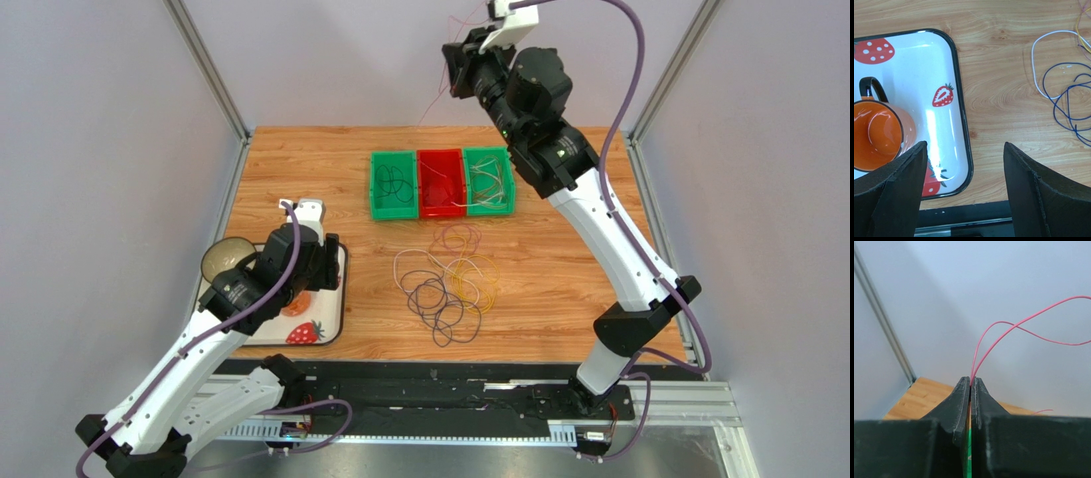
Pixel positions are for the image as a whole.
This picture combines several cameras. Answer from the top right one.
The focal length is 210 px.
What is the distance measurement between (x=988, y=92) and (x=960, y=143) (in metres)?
0.095

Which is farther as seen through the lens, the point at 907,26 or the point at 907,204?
the point at 907,26

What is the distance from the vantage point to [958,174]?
34.3 centimetres

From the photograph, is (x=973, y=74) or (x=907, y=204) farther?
(x=973, y=74)

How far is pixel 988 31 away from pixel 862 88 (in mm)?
216

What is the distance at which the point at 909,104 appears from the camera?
1.129 ft

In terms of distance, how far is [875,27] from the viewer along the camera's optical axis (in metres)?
0.345

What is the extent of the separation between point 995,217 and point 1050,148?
148 millimetres

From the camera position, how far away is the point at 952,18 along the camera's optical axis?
0.351 meters

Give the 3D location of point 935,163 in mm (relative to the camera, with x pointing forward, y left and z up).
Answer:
(346, 61, -74)

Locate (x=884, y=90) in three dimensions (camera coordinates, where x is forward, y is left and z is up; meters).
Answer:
(0.342, 0.143, 0.046)

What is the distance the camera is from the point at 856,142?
29.6cm

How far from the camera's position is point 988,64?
0.355 meters

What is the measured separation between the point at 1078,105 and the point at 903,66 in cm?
29.6

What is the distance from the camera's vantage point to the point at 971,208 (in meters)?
0.356

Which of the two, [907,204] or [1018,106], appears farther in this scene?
[1018,106]

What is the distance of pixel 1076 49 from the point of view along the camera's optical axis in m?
0.362
